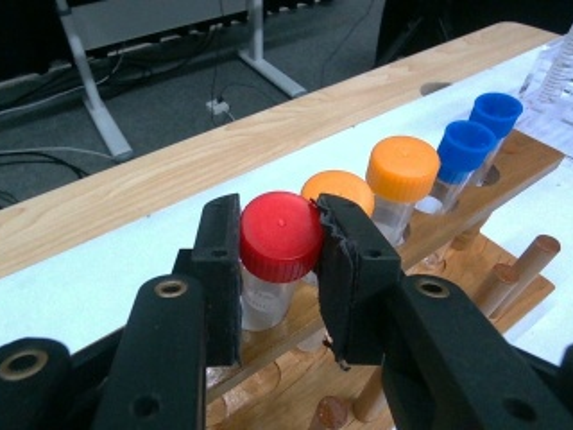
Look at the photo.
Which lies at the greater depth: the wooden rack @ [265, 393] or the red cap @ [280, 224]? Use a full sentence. Ranking the wooden rack @ [265, 393] and the red cap @ [280, 224] by depth, the farther comes out as the wooden rack.
